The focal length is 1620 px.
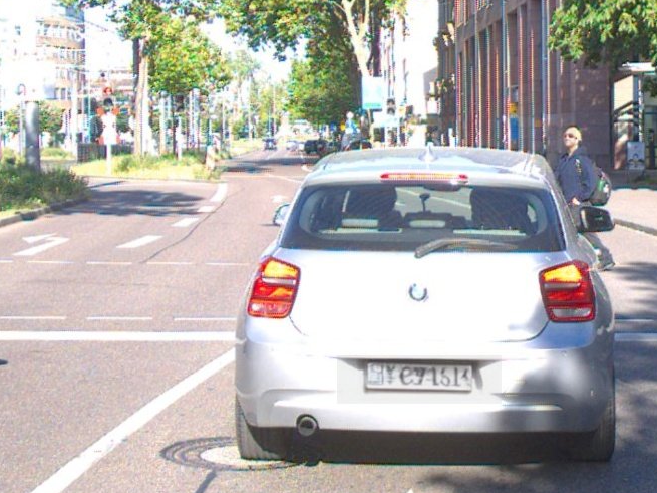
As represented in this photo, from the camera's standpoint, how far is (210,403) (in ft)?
29.9

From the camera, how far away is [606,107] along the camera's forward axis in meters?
59.3

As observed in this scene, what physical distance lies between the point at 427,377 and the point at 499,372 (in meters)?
0.35

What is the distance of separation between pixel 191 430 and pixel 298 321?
148 centimetres

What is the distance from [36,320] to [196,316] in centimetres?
132

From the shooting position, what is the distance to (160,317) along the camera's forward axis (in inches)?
536

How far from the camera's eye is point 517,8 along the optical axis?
78.5 meters

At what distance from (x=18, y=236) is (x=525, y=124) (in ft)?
177

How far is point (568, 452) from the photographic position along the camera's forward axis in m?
7.48

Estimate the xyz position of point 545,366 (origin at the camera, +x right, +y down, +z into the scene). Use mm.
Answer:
(925, 489, 6896)

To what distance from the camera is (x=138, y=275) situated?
17.8 meters

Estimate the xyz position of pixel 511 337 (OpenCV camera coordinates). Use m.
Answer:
(0.79, 0.37, 6.95)

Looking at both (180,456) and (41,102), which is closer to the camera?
(180,456)

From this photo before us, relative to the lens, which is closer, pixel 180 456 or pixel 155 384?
pixel 180 456

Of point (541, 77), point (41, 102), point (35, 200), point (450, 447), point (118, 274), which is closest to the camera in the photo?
point (450, 447)

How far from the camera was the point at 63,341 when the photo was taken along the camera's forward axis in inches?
471

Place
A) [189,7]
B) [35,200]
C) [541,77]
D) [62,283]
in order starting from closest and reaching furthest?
1. [62,283]
2. [35,200]
3. [189,7]
4. [541,77]

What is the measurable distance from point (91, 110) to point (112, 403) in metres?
50.2

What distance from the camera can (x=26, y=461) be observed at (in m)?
7.71

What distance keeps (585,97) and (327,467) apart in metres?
53.2

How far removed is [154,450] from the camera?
25.9 ft

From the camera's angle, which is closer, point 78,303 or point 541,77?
point 78,303

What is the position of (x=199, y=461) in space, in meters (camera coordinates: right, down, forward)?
(-0.58, 0.92, 7.42)
